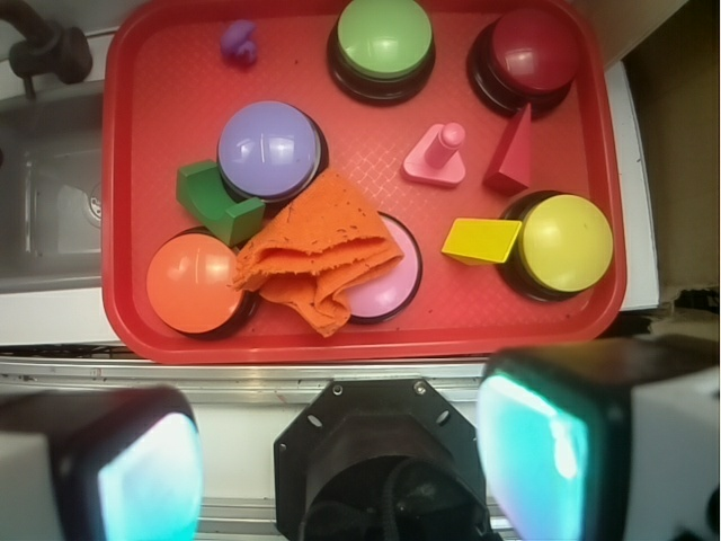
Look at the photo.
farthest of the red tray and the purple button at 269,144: the red tray
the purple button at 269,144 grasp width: 7.5cm
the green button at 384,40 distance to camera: 27.3cm
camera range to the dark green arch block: 27.6cm
